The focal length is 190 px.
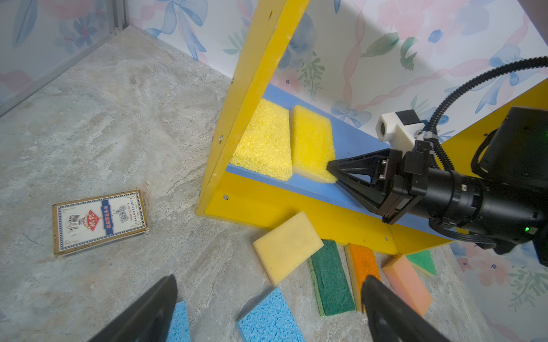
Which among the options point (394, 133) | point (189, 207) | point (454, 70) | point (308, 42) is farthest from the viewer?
point (454, 70)

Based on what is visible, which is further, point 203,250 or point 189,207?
point 189,207

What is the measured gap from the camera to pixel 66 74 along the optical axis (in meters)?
0.331

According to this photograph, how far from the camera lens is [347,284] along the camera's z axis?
36.5 centimetres

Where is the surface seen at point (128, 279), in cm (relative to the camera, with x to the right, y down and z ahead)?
(-18.1, 12.6, 23.1)

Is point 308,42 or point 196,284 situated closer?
point 196,284

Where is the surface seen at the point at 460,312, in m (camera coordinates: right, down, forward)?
(0.490, 0.348, 0.513)

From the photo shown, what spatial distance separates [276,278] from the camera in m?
0.302

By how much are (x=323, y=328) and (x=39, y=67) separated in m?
0.667

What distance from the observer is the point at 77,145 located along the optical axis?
281mm

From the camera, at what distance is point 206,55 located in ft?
1.808

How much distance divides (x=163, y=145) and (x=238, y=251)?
223 mm

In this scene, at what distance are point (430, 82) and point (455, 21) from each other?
13.8 centimetres

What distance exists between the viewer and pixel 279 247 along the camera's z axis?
32.6cm

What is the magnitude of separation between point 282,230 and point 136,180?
249 millimetres

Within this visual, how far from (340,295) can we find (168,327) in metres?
0.339

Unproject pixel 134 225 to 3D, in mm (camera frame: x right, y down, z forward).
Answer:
(-185, 67, 248)

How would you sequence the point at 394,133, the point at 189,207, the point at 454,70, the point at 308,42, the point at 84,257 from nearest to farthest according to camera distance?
the point at 84,257
the point at 394,133
the point at 189,207
the point at 308,42
the point at 454,70

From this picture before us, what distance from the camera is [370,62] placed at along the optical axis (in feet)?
1.810

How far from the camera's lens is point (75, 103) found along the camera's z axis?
0.312 m

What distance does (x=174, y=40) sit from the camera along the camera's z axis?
527 mm

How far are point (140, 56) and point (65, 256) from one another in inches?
16.04

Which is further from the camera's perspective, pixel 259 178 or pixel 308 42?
pixel 308 42
